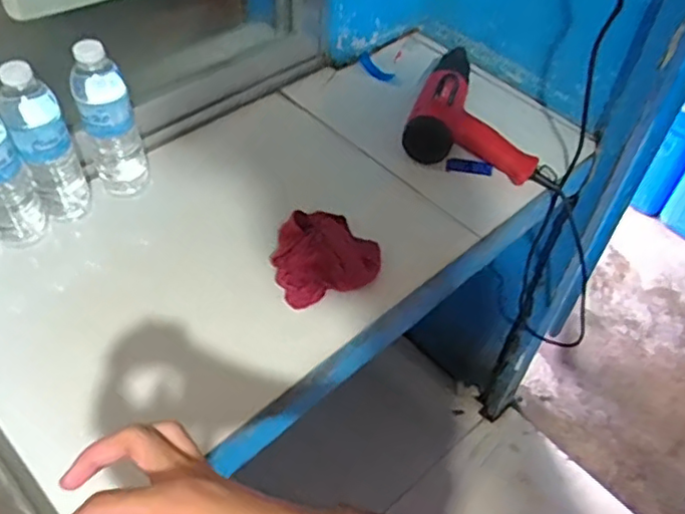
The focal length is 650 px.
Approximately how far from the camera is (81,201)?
2.787 feet

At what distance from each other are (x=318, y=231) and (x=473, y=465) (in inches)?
35.29

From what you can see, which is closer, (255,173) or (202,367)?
(202,367)

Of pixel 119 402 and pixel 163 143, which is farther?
pixel 163 143

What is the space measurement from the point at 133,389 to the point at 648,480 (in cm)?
129.3

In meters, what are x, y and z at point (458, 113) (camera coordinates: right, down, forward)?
(0.166, -0.203, 0.917)

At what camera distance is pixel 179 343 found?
0.72 m

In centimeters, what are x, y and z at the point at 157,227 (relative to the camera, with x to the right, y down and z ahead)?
(-24.1, -3.9, 85.7)

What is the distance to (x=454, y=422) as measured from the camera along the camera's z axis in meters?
1.54

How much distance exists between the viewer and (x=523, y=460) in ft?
4.78

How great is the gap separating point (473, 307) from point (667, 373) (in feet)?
2.24

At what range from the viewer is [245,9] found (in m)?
1.20

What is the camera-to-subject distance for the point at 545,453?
1.48 m

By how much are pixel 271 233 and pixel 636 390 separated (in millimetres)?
1248

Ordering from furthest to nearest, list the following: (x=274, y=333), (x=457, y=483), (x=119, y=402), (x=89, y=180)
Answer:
(x=457, y=483) > (x=89, y=180) > (x=274, y=333) > (x=119, y=402)

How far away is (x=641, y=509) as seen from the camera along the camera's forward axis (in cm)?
142.7

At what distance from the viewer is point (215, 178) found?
0.89 meters

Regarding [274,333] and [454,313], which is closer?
[274,333]

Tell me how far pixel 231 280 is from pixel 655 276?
1.50 m

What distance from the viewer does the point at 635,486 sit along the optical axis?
4.854 ft

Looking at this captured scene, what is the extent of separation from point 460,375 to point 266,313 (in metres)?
0.97

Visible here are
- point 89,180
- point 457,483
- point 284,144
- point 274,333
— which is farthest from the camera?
point 457,483

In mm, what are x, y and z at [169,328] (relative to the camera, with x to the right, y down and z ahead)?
(-192, 80, 730)
